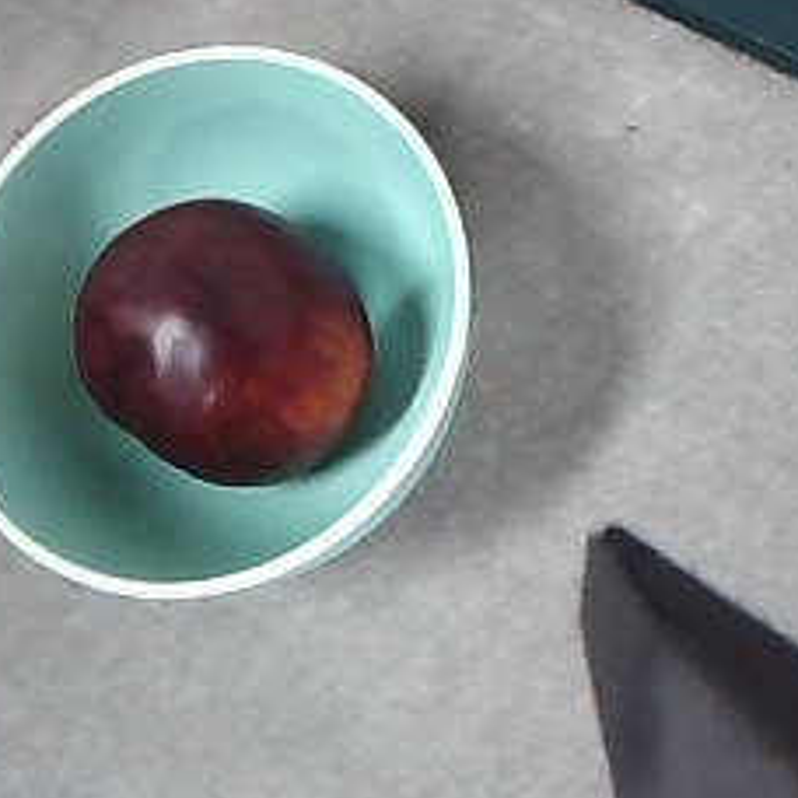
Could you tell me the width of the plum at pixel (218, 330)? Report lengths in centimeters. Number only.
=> 6.3
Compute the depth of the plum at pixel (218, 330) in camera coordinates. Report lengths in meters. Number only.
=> 0.321
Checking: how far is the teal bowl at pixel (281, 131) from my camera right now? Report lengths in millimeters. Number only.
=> 359
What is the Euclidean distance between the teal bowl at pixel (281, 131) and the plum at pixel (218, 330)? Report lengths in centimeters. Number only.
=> 5.9
